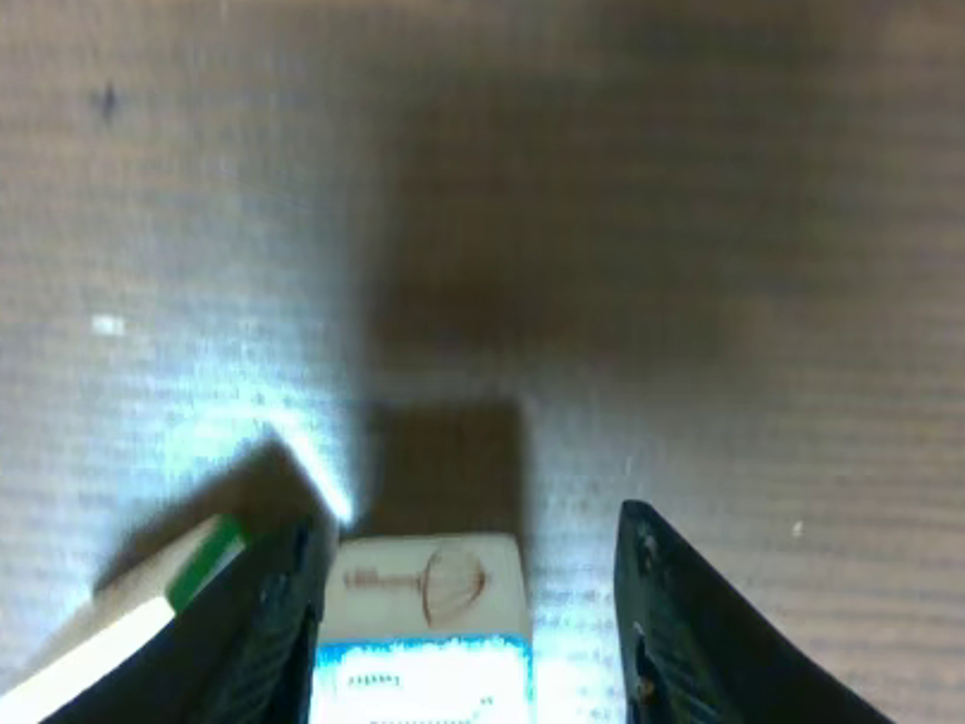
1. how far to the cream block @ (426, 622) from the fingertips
My estimate: 1.1 centimetres.
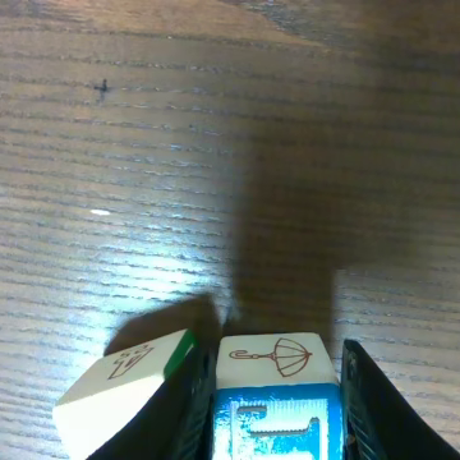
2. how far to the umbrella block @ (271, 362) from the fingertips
My estimate: 0.6 centimetres.
